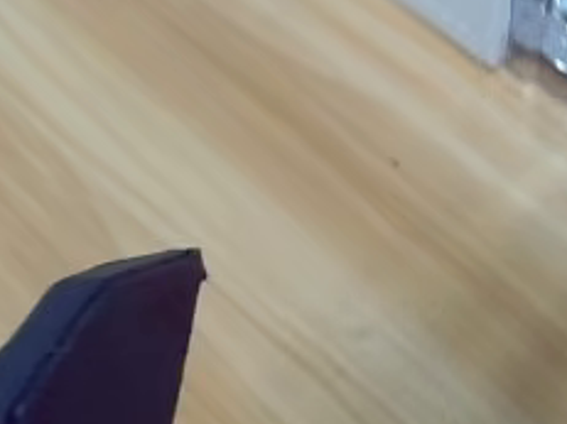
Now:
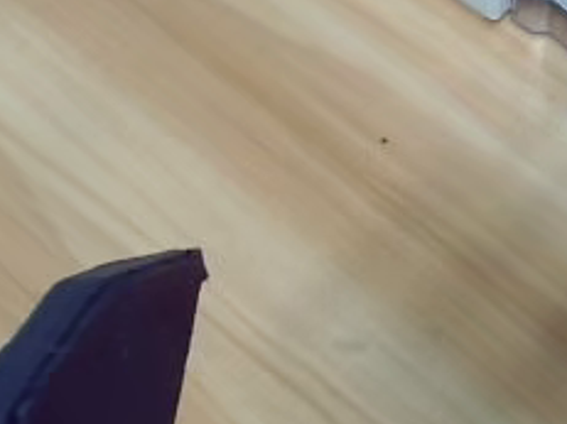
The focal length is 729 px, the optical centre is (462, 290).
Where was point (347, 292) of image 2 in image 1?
[356, 288]
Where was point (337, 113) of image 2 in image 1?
[355, 137]
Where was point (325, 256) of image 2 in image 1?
[339, 256]
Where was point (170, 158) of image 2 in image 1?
[208, 167]
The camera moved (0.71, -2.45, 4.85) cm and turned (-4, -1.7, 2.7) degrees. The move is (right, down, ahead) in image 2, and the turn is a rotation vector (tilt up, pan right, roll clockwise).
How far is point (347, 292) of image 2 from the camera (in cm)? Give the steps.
Match in image 1: (356, 288)
Lens distortion: small
Without the rotation = (356, 288) rotated by (4, 1.7, -2.7) degrees = (377, 242)
Parallax in y = 242 − 292 = -50 px
Pixels from centre = 242 − 290 = -48 px
Depth = (focal length × move down − pixels from centre × move ahead) / parallax = (729 × (-2.45) − (-48) × 4.85) / (-50) = (-1786.05 − (-232.8)) / (-50) = -1553.25 / (-50) = 31.1 cm
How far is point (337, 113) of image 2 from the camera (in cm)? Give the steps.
Match in image 1: (355, 137)
Lens distortion: small
Without the rotation = (355, 137) rotated by (4, 1.7, -2.7) degrees = (367, 89)
Parallax in x = 367 − 337 = 30 px
Pixels from centre = 367 − 462 = -95 px
Depth = (focal length × move right − pixels from centre × move ahead) / parallax = (729 × 0.71 − (-95) × 4.85) / 30 = (517.59 − (-460.75)) / 30 = 978.34 / 30 = 32.6 cm
